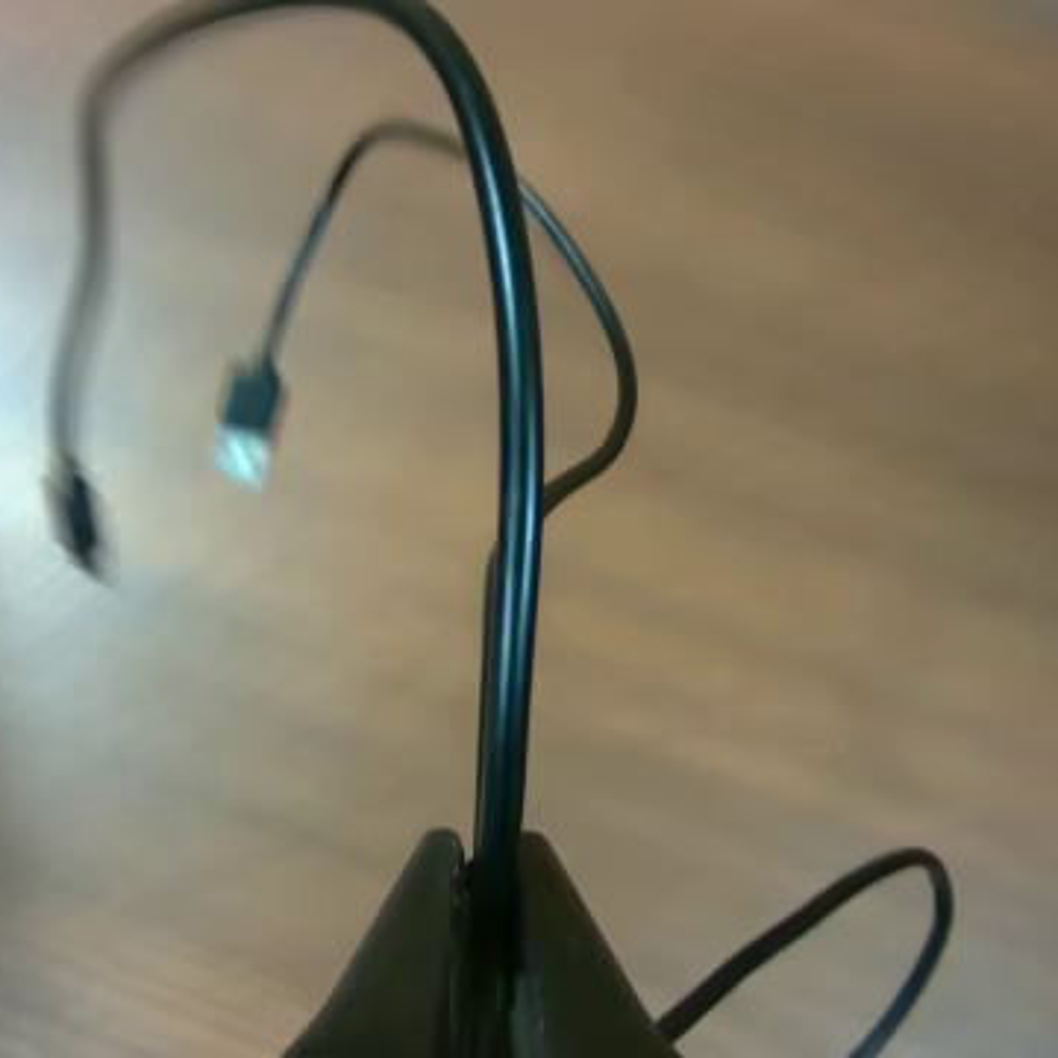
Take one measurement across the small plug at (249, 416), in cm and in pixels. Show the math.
True size ≈ 5.4 cm
Edge pixels: (236, 480), (261, 359)
Size in pixels = √((261 − 236)² + (480 − 359)²) = 124 px
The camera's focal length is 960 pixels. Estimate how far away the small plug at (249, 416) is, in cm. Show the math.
Distance = focal length × true size ÷ size in pixels = 960 × 5.4 ÷ 124 = 41.8 cm
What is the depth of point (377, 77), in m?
0.445
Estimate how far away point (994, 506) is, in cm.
40.6
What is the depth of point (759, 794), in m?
0.371
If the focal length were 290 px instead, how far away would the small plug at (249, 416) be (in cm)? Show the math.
Distance = focal length × true size ÷ size in pixels = 290 × 5.4 ÷ 124 = 12.6 cm
